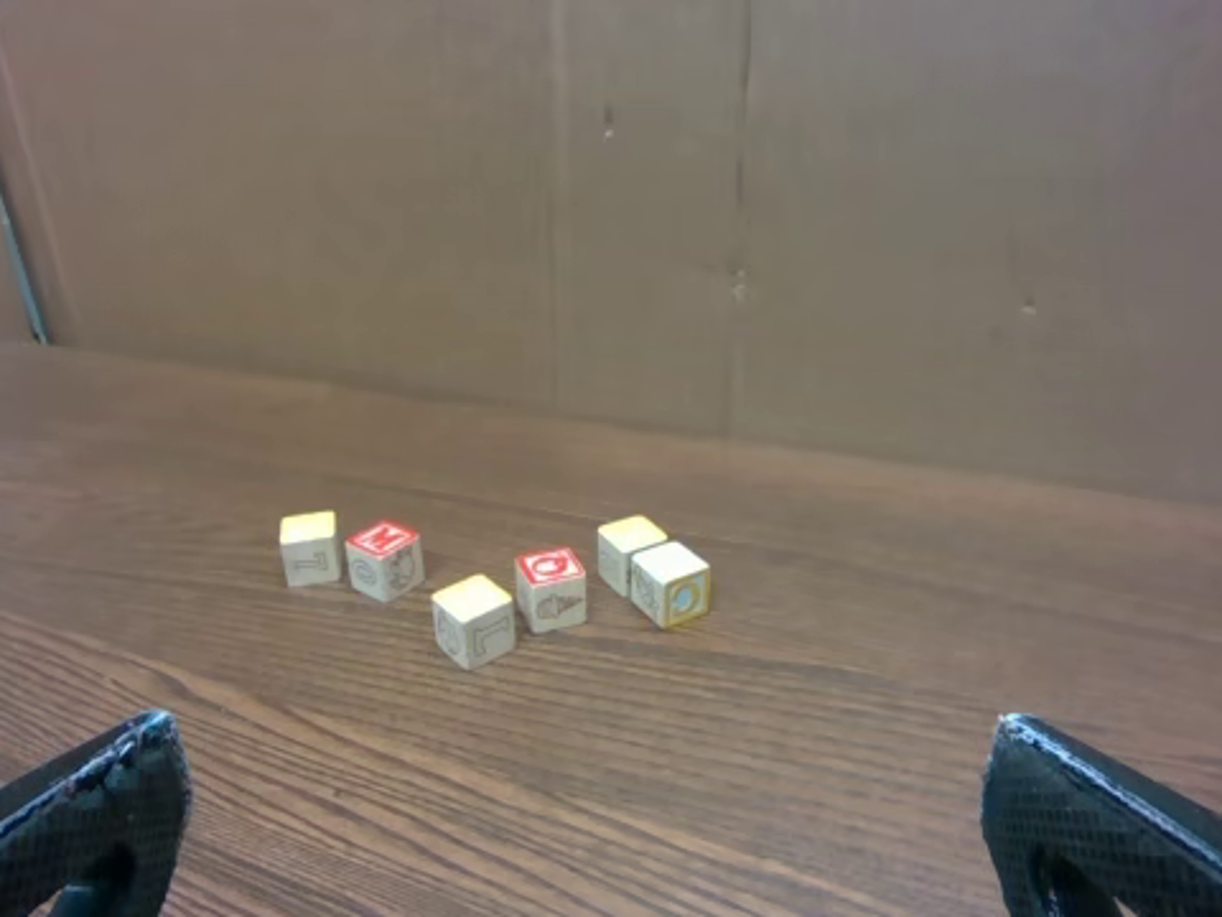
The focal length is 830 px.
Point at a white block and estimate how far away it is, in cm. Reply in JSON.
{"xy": [472, 607], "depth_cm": 39.9}
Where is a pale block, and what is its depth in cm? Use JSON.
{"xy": [630, 533], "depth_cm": 45.9}
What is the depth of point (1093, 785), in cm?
7.5
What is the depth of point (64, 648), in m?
0.42
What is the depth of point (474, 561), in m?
0.49
